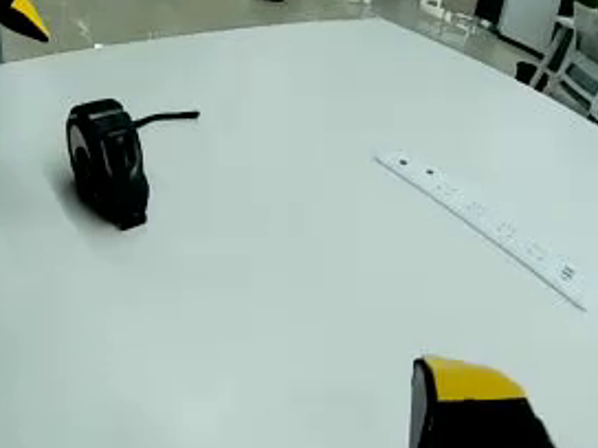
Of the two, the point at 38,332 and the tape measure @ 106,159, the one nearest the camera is the point at 38,332.
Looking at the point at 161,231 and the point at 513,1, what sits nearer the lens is the point at 161,231.
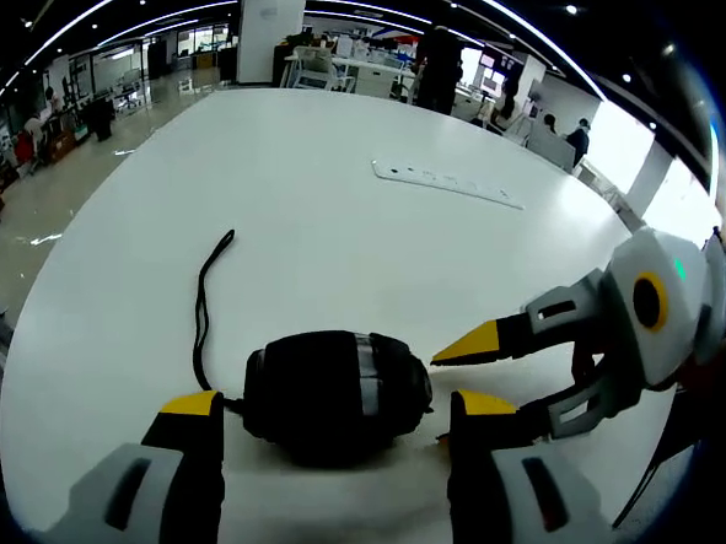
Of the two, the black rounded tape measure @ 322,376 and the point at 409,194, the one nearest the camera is the black rounded tape measure @ 322,376.
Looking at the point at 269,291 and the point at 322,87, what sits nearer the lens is the point at 269,291.
